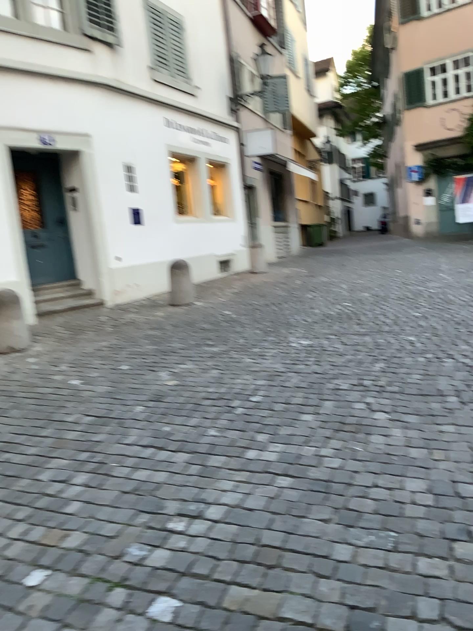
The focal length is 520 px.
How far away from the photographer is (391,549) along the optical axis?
1.98 meters

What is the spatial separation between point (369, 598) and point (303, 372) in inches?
96.3

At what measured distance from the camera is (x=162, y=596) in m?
1.81

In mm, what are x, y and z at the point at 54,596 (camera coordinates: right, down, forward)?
(-645, 1025, 1868)

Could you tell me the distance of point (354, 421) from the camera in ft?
10.3

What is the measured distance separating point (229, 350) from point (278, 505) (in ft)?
8.82

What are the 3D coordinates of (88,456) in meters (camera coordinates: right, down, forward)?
(-0.83, 0.83, 2.96)

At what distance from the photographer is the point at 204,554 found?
6.70 feet

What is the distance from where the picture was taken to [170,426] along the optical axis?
3.30 m

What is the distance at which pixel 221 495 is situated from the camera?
2.44 m

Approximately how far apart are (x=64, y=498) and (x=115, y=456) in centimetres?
43

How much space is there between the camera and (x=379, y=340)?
15.7 ft

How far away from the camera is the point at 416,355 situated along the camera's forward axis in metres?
4.32

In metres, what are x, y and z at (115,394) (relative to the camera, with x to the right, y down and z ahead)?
(-0.90, 0.65, 3.97)

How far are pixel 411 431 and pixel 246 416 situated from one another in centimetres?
101

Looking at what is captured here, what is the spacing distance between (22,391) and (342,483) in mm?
2758

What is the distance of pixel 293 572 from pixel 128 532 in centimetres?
74

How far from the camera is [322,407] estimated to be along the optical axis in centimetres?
343
